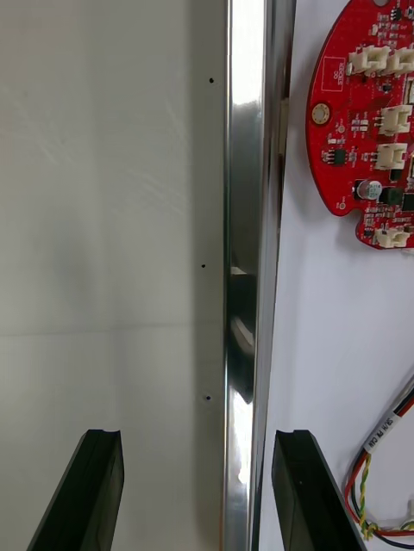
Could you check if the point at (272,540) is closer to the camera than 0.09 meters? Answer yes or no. No.
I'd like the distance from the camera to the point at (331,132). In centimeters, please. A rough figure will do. 11
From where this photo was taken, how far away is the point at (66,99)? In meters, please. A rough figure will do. 0.11
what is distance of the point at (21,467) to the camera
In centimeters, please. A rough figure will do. 16
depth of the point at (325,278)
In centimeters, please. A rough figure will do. 14
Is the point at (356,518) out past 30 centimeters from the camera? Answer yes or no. No.
